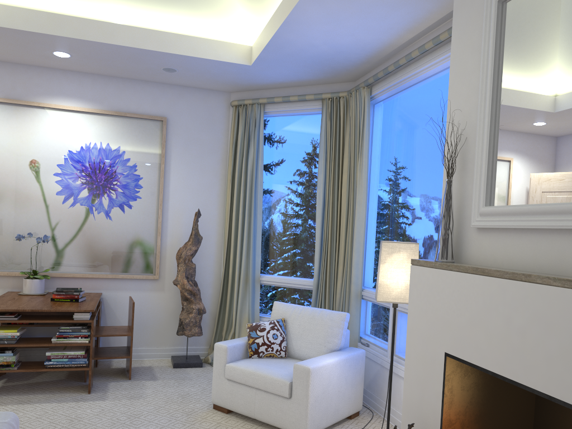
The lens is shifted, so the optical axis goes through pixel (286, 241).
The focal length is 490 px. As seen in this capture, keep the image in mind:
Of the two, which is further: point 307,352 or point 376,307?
point 376,307

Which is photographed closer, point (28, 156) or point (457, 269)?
point (457, 269)

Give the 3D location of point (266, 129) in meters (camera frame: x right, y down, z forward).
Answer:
(-0.18, -1.02, 4.55)

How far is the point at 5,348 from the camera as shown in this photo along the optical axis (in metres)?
3.44

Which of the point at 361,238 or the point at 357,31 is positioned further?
the point at 361,238

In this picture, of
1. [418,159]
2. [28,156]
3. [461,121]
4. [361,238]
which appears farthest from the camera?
[28,156]

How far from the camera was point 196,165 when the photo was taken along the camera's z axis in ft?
15.0

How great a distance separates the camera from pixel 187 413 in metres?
3.25

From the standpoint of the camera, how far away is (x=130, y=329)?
12.8 feet

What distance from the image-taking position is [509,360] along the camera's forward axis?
164cm

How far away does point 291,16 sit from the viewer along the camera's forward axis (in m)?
2.93

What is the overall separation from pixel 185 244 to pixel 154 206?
45 centimetres

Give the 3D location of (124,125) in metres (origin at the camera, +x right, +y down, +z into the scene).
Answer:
(-1.42, -1.02, 4.37)

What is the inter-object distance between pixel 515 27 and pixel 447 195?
26.0 inches

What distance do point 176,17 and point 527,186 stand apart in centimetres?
297

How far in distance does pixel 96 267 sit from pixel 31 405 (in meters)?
1.38

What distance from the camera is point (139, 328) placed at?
14.7ft

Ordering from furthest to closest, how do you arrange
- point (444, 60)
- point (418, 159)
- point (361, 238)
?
1. point (361, 238)
2. point (418, 159)
3. point (444, 60)

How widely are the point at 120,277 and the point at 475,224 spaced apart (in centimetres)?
332

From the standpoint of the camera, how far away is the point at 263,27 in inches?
147

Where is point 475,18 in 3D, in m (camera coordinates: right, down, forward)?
(0.78, -0.92, 2.04)

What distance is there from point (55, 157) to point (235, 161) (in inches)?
60.8

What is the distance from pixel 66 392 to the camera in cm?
350
